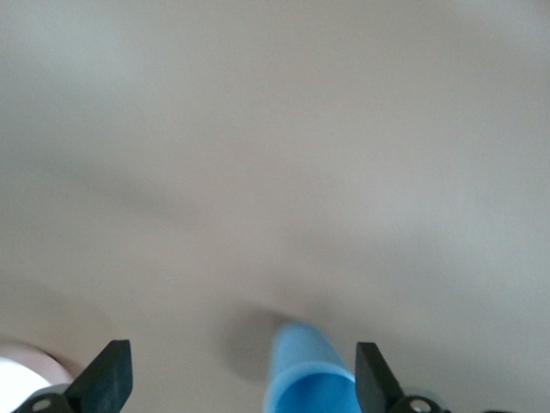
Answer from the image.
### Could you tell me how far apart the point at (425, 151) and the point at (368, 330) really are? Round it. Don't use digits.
twenty centimetres

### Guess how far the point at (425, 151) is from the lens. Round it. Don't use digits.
thirty-eight centimetres

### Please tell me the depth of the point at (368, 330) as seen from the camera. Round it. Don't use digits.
forty centimetres

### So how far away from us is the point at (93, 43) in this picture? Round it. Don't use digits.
thirty-five centimetres

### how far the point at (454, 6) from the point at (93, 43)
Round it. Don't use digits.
thirty-four centimetres

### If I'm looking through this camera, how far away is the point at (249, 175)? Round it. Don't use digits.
thirty-eight centimetres

